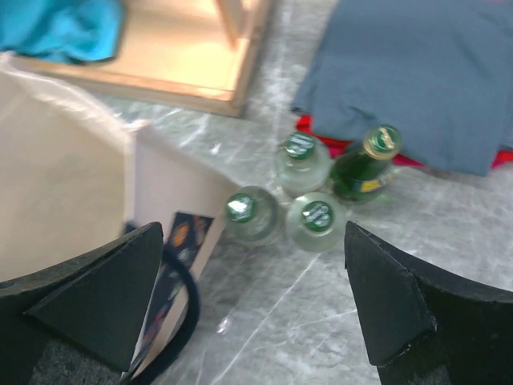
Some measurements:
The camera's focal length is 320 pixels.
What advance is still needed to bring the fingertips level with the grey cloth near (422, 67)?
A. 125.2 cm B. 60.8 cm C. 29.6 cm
C.
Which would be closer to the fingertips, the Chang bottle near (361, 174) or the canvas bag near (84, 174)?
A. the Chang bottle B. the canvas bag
A.
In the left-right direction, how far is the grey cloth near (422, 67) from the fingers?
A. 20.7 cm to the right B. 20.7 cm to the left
A.
